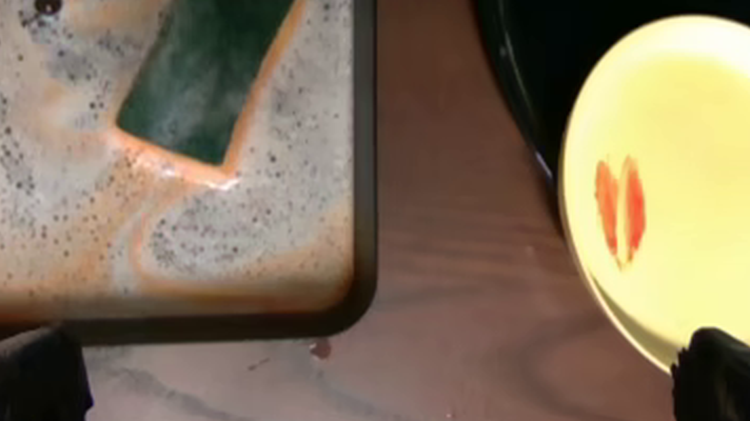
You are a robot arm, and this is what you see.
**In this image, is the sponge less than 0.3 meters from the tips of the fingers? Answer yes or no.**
Yes

